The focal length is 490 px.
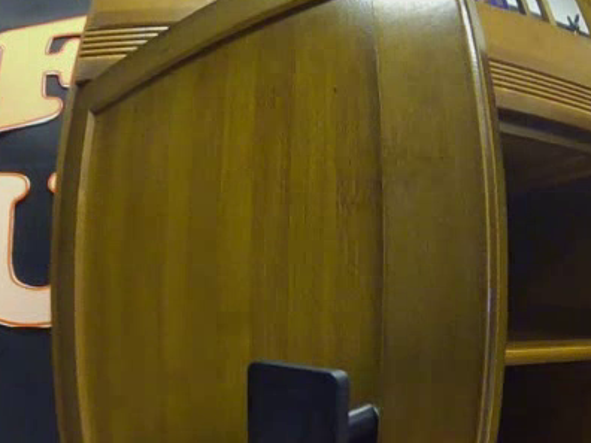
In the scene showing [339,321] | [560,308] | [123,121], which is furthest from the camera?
[560,308]

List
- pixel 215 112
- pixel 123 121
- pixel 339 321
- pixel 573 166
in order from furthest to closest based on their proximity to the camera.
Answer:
pixel 573 166
pixel 123 121
pixel 215 112
pixel 339 321

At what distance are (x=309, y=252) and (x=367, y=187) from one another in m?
0.035

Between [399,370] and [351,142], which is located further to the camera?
[351,142]

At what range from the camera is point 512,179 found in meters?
0.563

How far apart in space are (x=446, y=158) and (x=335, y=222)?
51 mm

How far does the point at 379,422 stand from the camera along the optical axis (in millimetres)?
133

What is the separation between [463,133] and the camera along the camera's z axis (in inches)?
5.28

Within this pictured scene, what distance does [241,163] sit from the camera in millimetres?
207

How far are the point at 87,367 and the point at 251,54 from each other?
24.2 cm

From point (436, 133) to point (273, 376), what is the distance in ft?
0.309

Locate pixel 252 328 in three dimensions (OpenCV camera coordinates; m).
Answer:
(-0.017, 0.048, 0.183)

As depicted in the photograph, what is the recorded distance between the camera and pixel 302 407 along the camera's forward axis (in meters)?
0.110

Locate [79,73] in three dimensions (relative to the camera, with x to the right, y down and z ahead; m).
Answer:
(-0.159, -0.137, 0.325)

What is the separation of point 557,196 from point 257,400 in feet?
1.903

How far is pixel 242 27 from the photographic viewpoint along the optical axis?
22.5 centimetres

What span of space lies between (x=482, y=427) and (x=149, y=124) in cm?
24.3

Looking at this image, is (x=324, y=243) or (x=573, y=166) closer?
(x=324, y=243)

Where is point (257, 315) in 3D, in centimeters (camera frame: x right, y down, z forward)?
(-1.5, 4.2, 18.4)

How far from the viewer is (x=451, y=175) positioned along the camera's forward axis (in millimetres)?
135

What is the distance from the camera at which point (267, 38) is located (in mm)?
212

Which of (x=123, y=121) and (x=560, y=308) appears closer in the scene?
(x=123, y=121)

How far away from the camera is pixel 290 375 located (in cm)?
11.4
